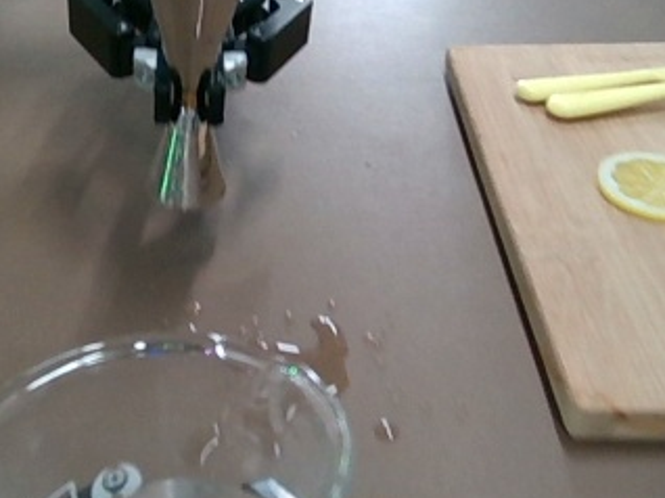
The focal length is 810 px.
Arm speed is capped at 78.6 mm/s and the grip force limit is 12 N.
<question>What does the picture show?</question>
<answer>A gripper holds a shiny metal cone-shaped object above a brownish table with spilled liquid, a clear glass vessel, and a cutting board with a lemon slice and pale yellow sticks.</answer>
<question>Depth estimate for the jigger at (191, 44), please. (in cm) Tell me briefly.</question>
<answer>It's 34 centimetres away.</answer>
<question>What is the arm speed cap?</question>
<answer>The arm speed cap is 78.6 mm/s.</answer>
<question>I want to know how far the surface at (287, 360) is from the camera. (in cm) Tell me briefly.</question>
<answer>Approximately 36 centimetres.</answer>
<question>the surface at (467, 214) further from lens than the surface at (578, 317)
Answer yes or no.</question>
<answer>Yes</answer>
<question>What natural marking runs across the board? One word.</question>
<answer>Grain</answer>
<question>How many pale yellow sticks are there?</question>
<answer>There are two pale yellow sticks.</answer>
